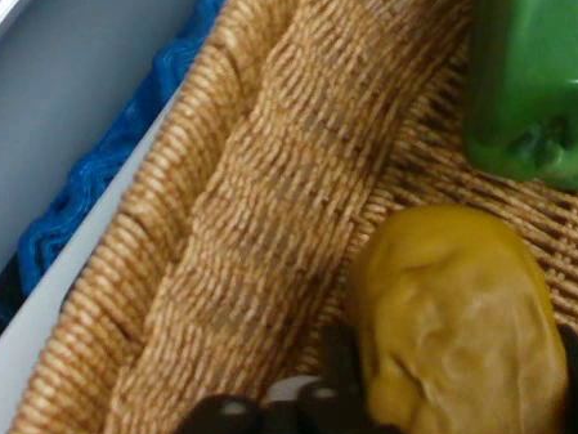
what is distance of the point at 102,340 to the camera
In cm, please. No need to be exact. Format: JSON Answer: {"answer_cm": 19}
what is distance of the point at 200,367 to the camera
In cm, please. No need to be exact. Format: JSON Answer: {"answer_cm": 21}
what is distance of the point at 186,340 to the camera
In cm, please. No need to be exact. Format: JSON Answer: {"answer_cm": 21}
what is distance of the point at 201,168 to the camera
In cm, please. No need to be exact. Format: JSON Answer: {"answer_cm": 21}
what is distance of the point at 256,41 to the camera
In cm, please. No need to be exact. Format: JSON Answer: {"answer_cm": 22}
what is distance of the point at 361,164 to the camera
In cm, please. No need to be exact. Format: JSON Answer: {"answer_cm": 24}
